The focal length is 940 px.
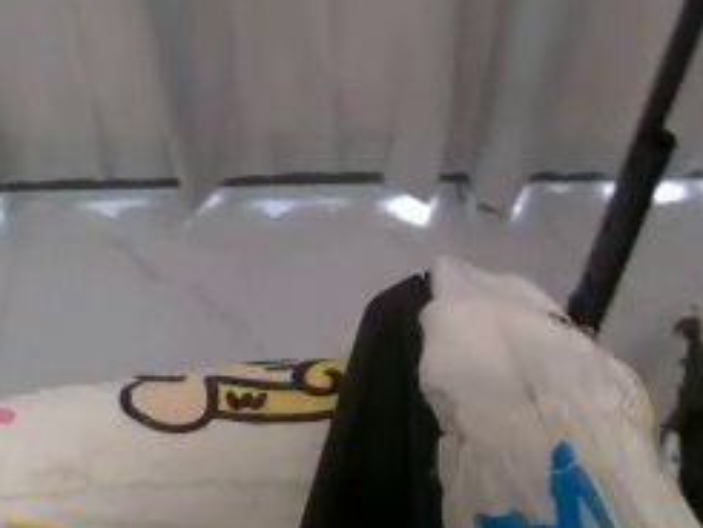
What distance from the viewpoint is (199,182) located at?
5.476 feet

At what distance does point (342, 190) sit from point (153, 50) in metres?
0.437

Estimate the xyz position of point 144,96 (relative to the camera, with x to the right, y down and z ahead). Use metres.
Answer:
(-0.349, -0.281, 1.590)

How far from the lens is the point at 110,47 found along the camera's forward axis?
1519 millimetres

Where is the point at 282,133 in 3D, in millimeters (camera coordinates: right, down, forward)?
(-122, -229, 1671)

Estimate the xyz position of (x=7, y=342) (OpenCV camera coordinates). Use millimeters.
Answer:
(-560, 130, 1502)

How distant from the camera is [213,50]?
1526 millimetres

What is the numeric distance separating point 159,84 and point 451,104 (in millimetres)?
483

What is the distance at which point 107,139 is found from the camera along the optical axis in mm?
1651

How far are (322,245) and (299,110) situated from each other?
238 mm

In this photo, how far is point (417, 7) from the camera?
148.6 centimetres

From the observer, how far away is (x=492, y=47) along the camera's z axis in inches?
58.61

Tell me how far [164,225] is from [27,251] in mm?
241

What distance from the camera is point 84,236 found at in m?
1.646

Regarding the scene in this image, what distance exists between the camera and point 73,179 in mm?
1693

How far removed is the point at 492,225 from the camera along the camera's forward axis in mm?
1702
